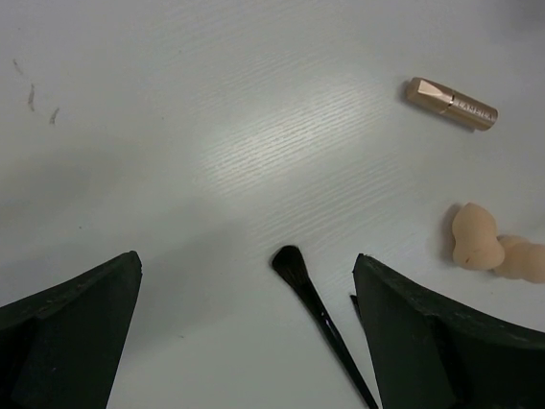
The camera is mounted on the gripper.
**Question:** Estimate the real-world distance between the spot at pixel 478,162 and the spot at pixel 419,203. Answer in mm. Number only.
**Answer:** 69

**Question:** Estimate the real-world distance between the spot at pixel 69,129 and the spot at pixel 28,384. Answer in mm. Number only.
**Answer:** 212

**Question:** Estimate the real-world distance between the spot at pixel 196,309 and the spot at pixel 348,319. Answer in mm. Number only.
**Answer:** 129

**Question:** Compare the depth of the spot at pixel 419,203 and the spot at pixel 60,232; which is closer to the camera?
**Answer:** spot at pixel 60,232

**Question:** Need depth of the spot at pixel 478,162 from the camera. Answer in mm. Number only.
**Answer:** 341

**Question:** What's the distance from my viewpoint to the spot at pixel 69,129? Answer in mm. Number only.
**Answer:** 250

